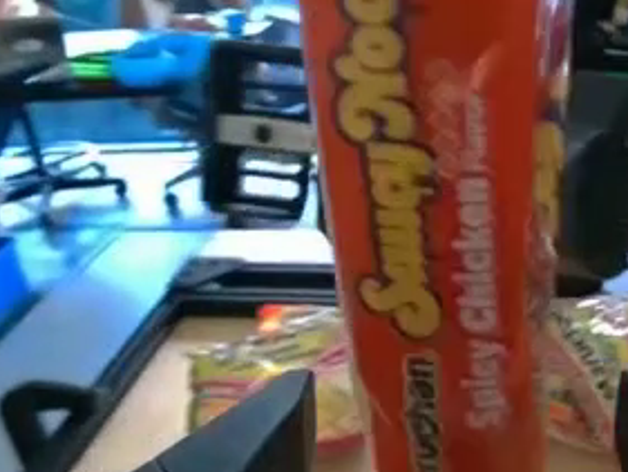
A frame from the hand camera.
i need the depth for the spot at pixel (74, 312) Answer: approximately 2530 mm
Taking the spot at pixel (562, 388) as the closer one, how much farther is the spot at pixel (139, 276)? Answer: approximately 2247 mm
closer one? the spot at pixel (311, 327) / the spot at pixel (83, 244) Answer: the spot at pixel (311, 327)
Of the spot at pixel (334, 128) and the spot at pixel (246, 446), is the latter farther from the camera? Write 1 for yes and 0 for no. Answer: 0
